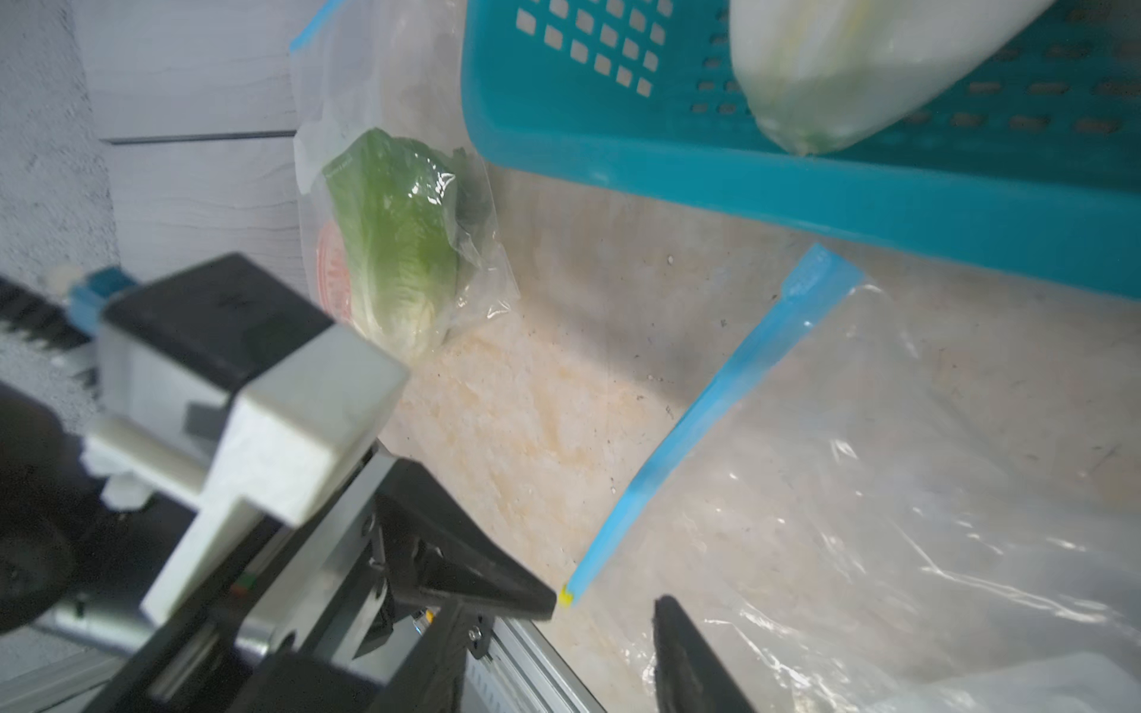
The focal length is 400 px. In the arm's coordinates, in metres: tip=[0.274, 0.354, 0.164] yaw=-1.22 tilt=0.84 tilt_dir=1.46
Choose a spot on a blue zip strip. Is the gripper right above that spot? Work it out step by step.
Blue zip strip: pixel (822, 278)
Spot straight below the gripper: (773, 461)
Offset right in the picture ~ 0.017 m
Offset up in the picture ~ 0.081 m
Picture right, in the arm's axes = (cos(yaw), sin(yaw)) = (cos(-1.22), sin(-1.22)) = (0.344, -0.939)
Picture up, in the arm's axes = (-sin(yaw), cos(yaw)) = (0.939, 0.344)
Move = offset right * picture right + offset up * picture up = 0.017 * (0.344, -0.939) + 0.081 * (0.939, 0.344) = (0.082, 0.012) m
Goal = tip + move = (0.274, 0.354) + (0.082, 0.012) = (0.356, 0.366) m
Length of the move = sqrt(0.082**2 + 0.012**2) = 0.083 m
Lined up (within 0.02 m)? 0.083 >= 0.02, so no
